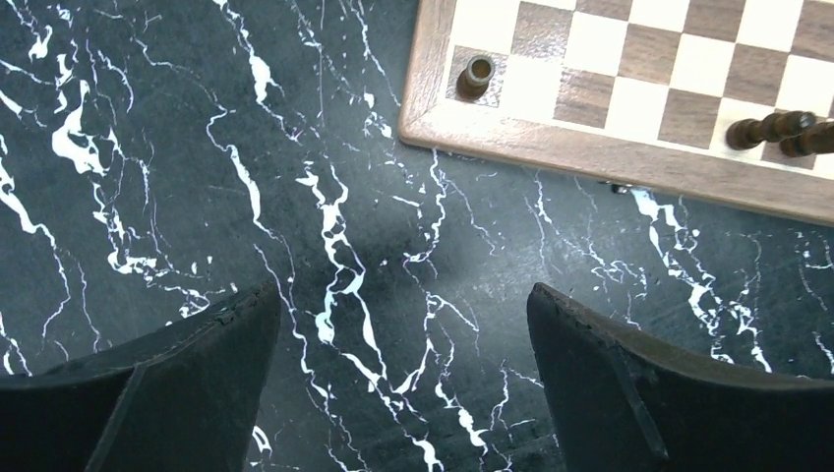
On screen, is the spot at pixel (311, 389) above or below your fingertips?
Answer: In the image, the spot at pixel (311, 389) is below the fingertips.
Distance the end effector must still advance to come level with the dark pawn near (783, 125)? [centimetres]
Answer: For the fingertips to be even with the dark pawn near (783, 125), the arm must advance 9.3cm.
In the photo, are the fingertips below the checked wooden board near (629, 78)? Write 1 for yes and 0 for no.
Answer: 1.
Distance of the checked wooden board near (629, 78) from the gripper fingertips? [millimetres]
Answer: Straight-line range from the fingertips to the checked wooden board near (629, 78): 187mm.
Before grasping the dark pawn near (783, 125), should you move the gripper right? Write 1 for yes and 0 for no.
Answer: 1
